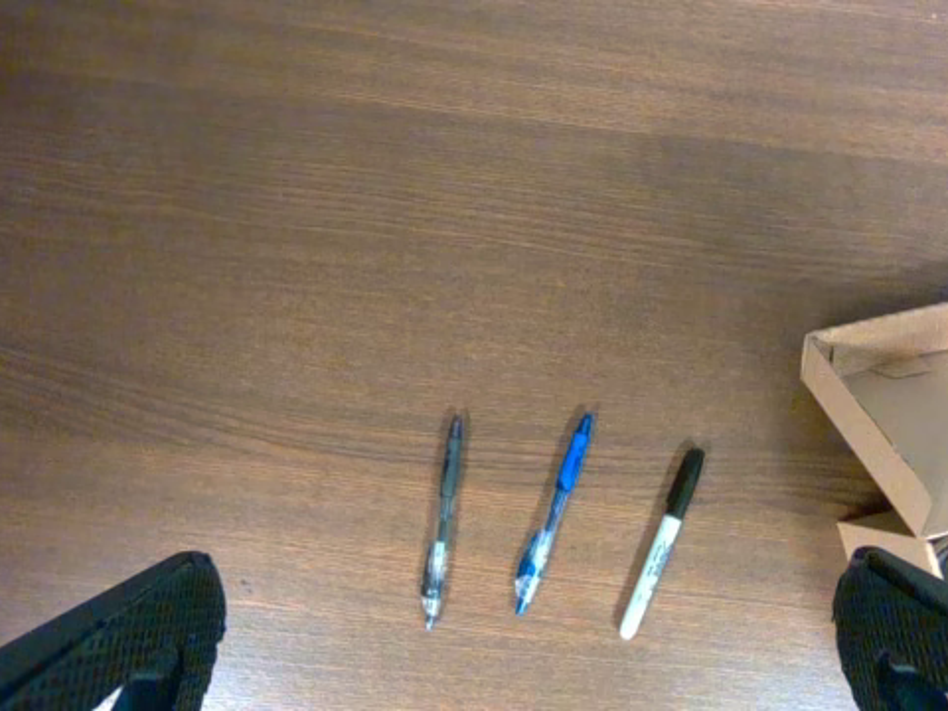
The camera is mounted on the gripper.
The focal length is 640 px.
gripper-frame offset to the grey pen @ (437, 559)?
left by 68 millimeters, then down by 246 millimeters, then forward by 262 millimeters
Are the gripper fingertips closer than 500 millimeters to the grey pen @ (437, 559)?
yep
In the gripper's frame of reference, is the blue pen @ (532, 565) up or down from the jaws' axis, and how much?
down by 248 millimeters
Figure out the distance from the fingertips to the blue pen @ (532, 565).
359 millimeters
